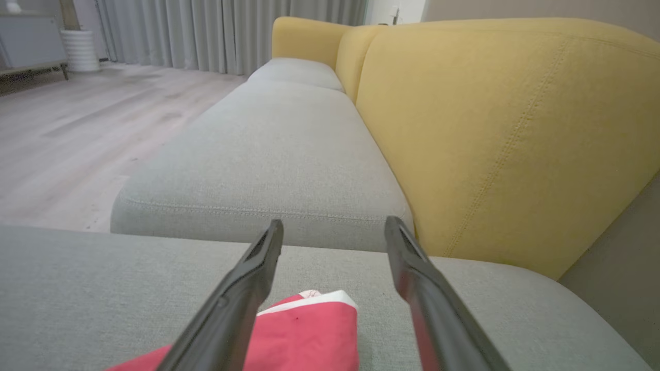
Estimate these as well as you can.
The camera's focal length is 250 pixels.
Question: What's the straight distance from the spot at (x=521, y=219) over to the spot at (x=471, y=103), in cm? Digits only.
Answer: 20.6

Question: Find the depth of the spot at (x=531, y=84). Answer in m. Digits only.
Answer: 0.330

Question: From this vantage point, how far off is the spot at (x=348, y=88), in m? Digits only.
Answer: 1.464

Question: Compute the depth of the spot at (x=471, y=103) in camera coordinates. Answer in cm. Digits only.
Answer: 41.7

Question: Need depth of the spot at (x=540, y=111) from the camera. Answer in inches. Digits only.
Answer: 12.9

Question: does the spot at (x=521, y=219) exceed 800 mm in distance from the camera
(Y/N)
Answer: N

